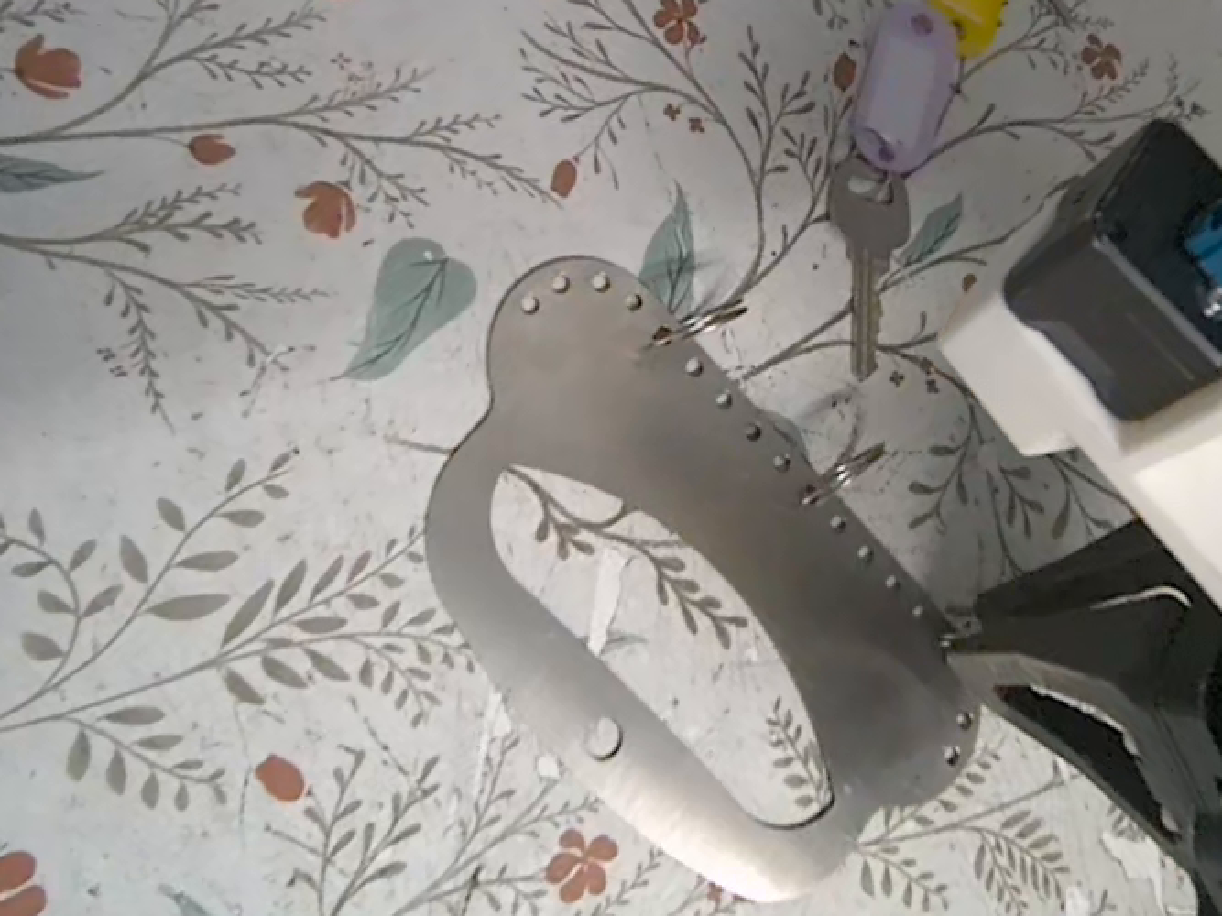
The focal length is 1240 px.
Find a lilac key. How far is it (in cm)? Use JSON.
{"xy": [909, 74], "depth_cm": 32.9}
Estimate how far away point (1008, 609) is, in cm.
28.1
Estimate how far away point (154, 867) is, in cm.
22.0
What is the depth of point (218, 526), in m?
0.236
